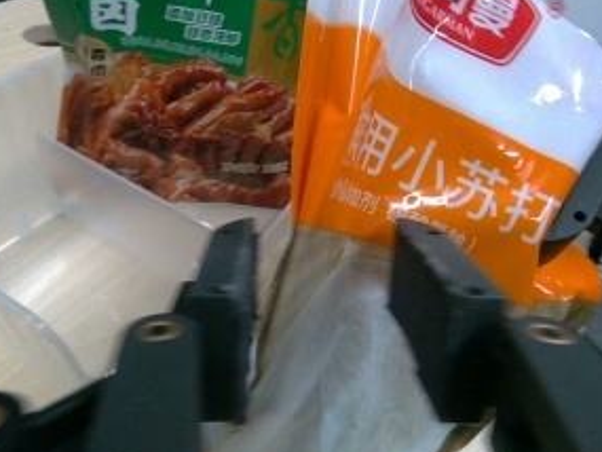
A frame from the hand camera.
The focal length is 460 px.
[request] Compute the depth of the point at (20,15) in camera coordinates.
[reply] Looks like 17.7 inches.
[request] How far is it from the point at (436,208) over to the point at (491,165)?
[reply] The distance is about 0.8 inches.
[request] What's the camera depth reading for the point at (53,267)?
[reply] That's 10.0 inches.
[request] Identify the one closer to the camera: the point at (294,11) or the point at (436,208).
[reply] The point at (436,208) is in front.
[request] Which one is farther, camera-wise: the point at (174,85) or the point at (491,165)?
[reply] The point at (174,85) lies farther out.
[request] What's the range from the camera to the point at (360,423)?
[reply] Close to 4.9 inches.
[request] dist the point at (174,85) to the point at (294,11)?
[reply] Close to 2.9 inches.
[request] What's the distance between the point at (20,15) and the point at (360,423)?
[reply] They're about 20.3 inches apart.
